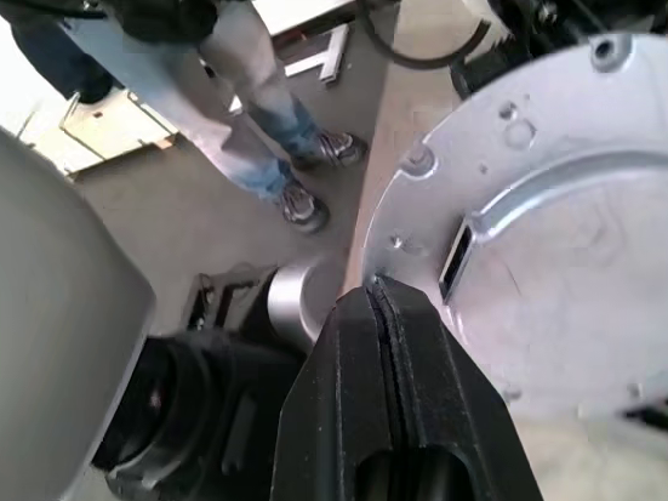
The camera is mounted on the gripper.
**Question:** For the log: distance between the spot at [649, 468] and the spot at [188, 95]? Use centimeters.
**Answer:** About 104 cm apart.

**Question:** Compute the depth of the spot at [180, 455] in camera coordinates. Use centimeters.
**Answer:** Around 29 cm.

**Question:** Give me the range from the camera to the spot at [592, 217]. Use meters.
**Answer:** Its depth is about 0.10 m.

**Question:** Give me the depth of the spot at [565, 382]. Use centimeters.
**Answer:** It's 11 cm away.

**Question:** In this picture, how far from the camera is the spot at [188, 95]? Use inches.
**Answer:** About 40 in.

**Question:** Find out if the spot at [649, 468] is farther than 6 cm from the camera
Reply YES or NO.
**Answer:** YES

